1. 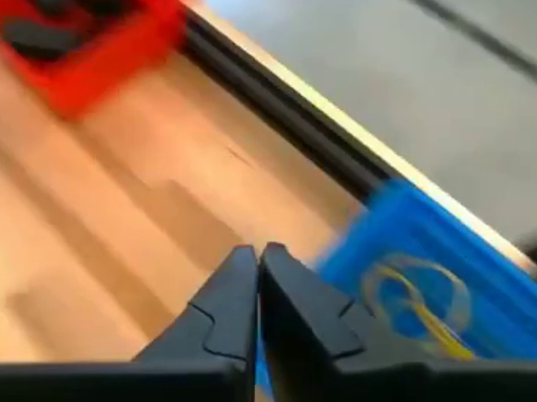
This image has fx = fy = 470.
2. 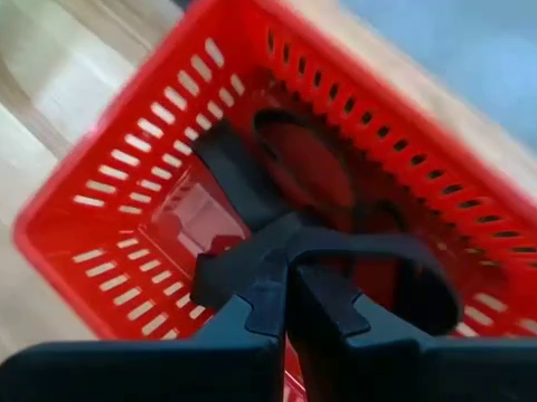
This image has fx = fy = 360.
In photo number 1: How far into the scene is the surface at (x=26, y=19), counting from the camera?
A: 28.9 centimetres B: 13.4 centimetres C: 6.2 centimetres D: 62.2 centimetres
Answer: A
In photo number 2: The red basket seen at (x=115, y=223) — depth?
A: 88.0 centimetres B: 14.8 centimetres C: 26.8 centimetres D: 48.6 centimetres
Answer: B
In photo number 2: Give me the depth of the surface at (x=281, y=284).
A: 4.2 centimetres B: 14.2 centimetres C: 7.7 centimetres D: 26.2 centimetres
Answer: C
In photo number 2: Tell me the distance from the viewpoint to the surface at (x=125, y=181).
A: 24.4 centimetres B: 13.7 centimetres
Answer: B
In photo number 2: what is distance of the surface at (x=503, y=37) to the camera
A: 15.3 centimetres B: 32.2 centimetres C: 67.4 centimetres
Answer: A
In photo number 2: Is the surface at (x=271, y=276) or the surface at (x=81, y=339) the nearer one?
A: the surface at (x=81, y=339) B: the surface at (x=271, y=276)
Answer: B
